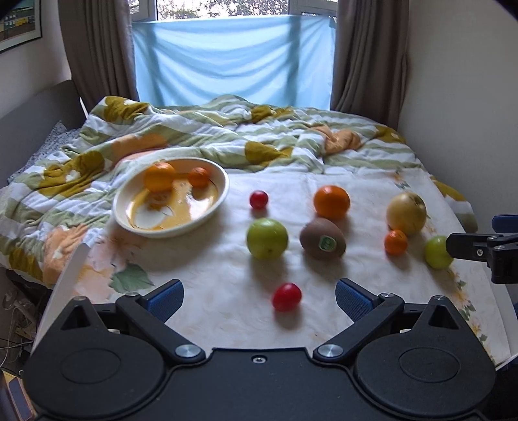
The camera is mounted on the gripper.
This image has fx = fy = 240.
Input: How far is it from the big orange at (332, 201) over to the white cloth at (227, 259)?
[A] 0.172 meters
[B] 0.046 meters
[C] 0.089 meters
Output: A
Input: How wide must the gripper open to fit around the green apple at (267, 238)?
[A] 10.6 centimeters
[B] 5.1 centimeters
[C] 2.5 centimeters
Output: B
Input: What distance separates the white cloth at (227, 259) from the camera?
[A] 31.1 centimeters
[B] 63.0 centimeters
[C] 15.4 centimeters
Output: A
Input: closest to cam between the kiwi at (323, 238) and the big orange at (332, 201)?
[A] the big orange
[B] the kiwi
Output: B
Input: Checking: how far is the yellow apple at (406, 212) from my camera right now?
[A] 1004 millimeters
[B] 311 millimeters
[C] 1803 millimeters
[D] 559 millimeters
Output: B
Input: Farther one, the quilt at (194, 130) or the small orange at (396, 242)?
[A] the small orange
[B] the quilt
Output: B
